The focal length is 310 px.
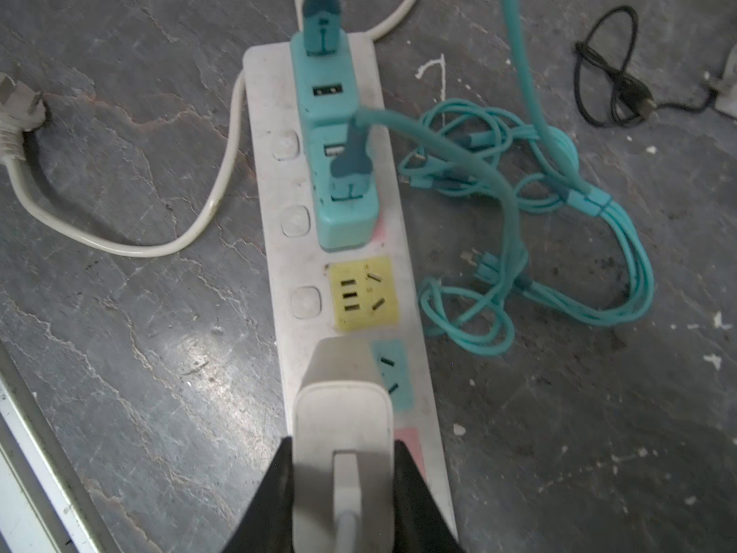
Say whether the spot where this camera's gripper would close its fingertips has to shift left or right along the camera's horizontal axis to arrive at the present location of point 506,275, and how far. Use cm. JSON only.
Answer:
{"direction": "right", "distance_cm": 8.6}

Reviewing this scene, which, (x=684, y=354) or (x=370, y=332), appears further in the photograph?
(x=684, y=354)

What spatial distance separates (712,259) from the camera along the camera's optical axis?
0.22m

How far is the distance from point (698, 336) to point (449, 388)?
0.537 ft

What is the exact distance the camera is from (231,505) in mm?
175

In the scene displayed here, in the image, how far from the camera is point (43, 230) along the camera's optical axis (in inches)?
7.21

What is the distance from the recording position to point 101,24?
0.20 m

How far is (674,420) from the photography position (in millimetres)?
204

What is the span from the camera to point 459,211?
0.21 m

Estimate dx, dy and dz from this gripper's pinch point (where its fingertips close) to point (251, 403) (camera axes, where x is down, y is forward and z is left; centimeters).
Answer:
(2.2, 8.8, 6.3)

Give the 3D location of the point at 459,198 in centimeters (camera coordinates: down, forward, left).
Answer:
(-4.8, 20.9, -5.9)

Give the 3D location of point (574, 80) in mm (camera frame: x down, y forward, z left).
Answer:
(-127, 225, -142)

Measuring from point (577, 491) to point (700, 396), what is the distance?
97 millimetres

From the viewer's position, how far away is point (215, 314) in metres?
0.19

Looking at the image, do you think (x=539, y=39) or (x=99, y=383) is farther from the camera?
(x=539, y=39)

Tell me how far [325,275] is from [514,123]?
0.540ft

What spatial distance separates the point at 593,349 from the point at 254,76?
25.8 cm

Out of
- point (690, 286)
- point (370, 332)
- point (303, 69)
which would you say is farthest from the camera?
point (690, 286)

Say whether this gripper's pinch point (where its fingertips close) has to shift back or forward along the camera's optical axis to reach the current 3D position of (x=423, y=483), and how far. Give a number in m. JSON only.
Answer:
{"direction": "back", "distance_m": 0.022}

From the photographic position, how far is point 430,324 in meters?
0.20

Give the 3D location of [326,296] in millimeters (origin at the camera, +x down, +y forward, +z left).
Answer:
(10, 164, 23)

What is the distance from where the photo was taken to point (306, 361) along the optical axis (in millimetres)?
159

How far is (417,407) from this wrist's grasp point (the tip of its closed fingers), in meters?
0.08

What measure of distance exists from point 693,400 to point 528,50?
239 mm

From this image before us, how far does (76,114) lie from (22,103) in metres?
0.03

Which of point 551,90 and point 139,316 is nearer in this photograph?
point 139,316

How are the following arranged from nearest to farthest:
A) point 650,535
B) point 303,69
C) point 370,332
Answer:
point 303,69 < point 370,332 < point 650,535
